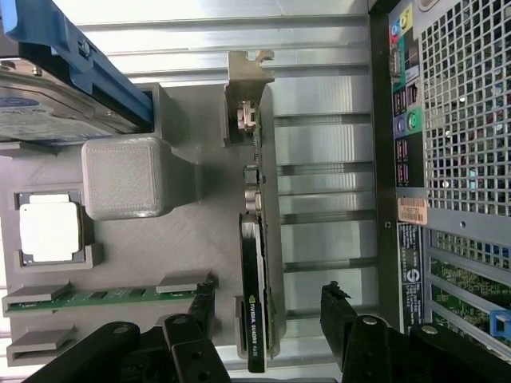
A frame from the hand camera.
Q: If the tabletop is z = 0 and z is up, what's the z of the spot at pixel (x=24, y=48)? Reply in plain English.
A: Relative to the tabletop, the height of the spot at pixel (x=24, y=48) is 5.9 in.
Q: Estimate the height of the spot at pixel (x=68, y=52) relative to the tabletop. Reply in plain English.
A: Relative to the tabletop, the height of the spot at pixel (x=68, y=52) is 5.5 in.
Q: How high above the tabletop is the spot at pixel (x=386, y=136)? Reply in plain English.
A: The spot at pixel (x=386, y=136) is 0.8 in above the tabletop.
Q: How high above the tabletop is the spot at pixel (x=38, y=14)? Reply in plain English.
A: Relative to the tabletop, the height of the spot at pixel (x=38, y=14) is 6.0 in.
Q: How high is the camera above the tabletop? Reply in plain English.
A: The lens's height over the tabletop is 9.9 in.
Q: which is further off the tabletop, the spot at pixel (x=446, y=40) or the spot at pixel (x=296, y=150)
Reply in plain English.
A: Of the spot at pixel (x=446, y=40) and the spot at pixel (x=296, y=150), the spot at pixel (x=446, y=40) is higher.
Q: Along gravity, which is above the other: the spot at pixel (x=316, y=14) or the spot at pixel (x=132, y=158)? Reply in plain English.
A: The one that's higher is the spot at pixel (x=132, y=158).
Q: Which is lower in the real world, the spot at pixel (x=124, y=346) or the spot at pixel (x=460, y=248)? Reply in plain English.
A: Of the spot at pixel (x=124, y=346) and the spot at pixel (x=460, y=248), the spot at pixel (x=460, y=248) is lower.
